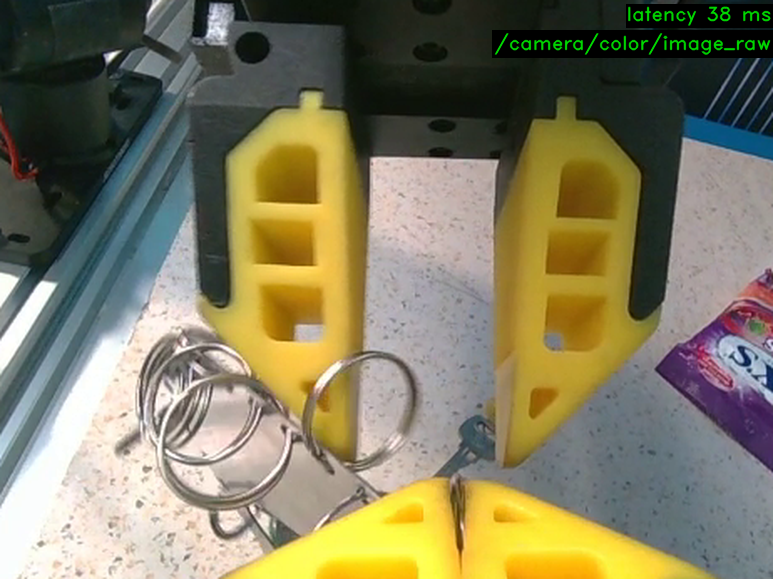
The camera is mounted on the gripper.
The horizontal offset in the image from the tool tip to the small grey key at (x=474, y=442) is 0.9 cm right.
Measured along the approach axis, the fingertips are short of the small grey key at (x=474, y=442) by 20.7 cm.
